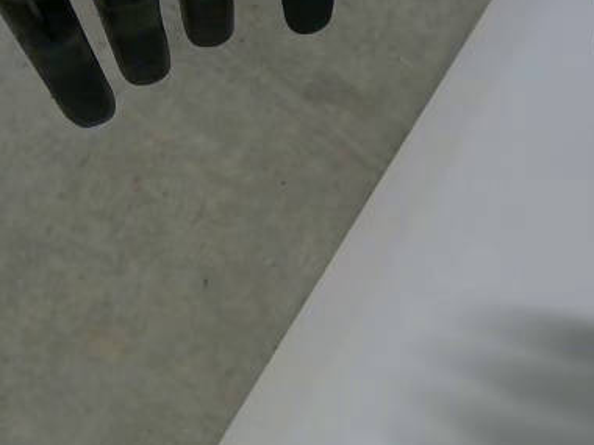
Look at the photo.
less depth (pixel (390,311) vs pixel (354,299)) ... pixel (390,311)
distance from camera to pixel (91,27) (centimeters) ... 60.7
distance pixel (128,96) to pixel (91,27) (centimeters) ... 7.2
